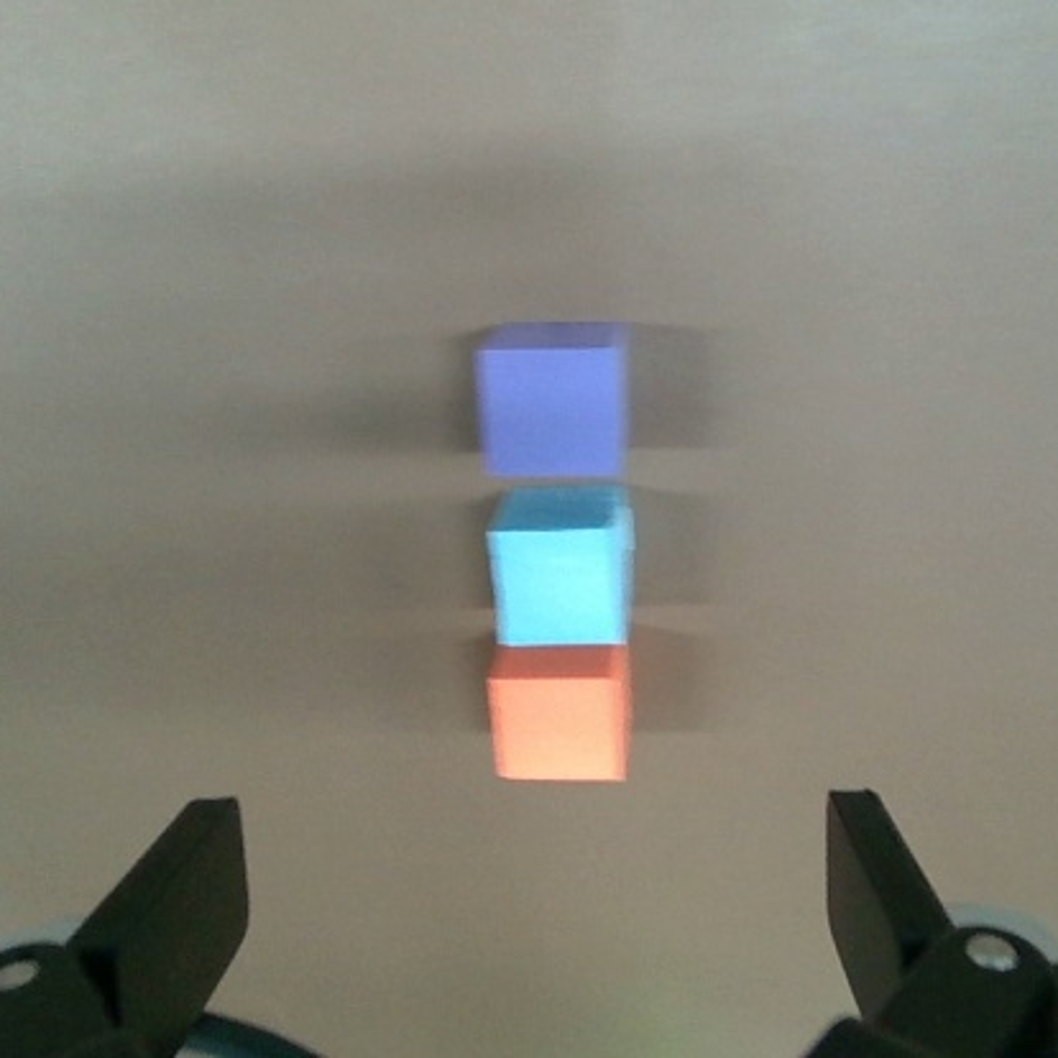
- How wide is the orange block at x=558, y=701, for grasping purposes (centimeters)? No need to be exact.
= 7
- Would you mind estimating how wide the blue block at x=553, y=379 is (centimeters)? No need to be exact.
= 7
